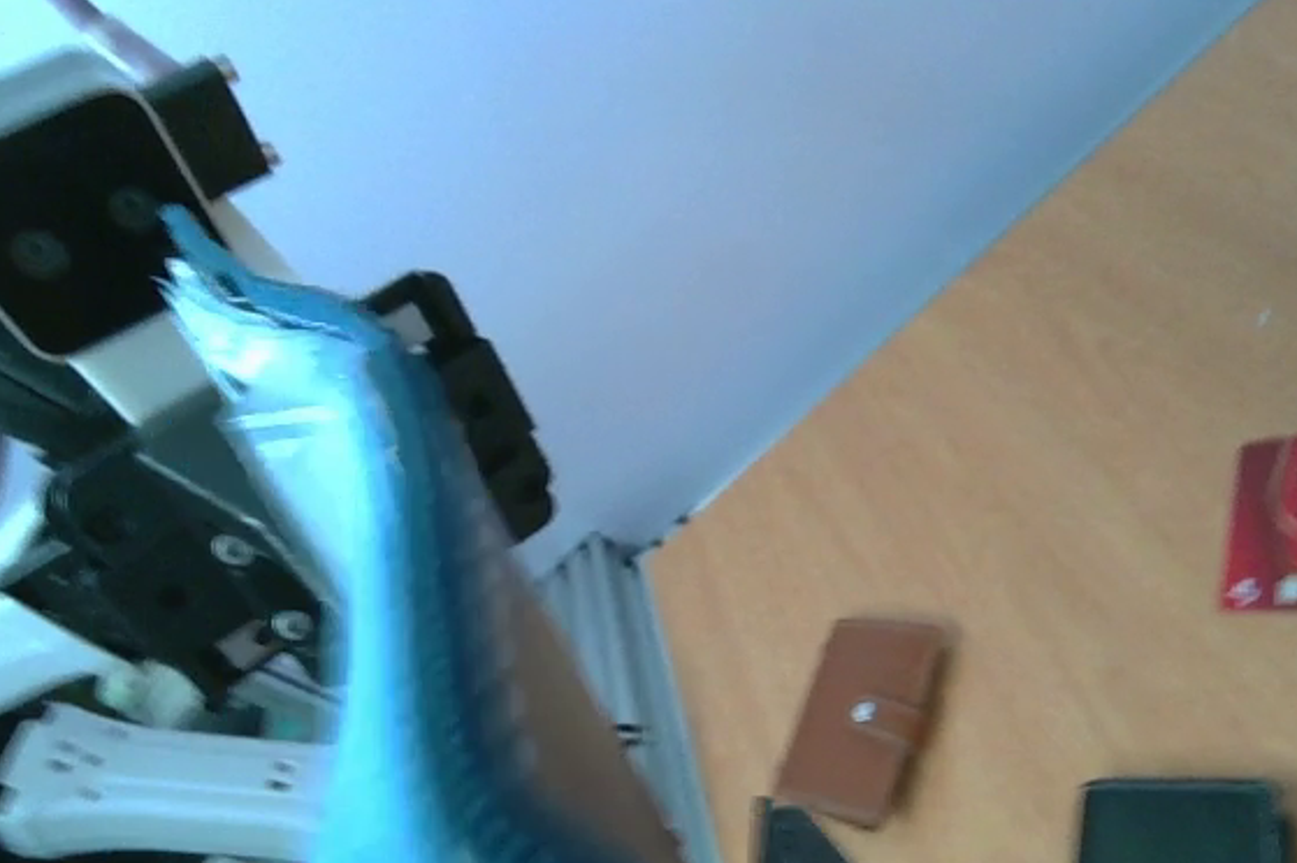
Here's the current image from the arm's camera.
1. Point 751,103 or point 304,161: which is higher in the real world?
point 304,161
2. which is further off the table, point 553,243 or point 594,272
point 553,243
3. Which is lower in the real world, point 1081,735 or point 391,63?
point 1081,735
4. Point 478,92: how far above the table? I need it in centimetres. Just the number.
29.6
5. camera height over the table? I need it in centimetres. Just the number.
38.0
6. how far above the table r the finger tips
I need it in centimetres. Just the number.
31.3
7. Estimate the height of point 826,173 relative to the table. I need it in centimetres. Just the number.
8.9
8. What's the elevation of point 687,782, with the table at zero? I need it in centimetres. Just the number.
0.0
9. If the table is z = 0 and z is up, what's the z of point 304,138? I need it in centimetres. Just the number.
35.8
